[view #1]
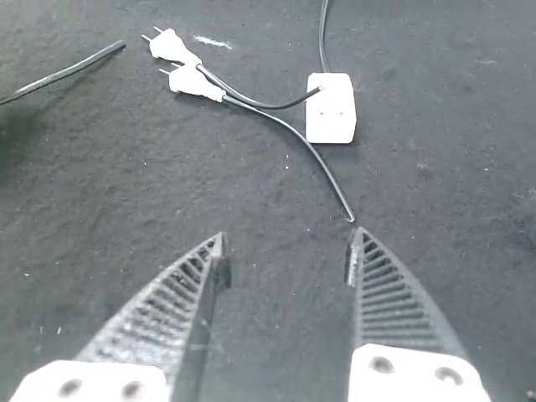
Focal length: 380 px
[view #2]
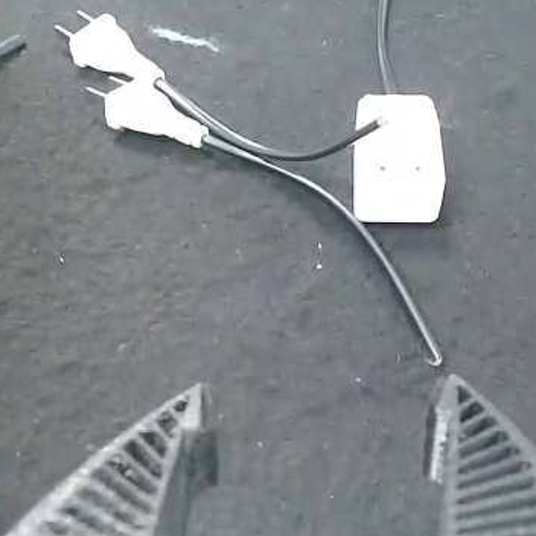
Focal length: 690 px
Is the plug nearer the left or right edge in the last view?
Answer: left
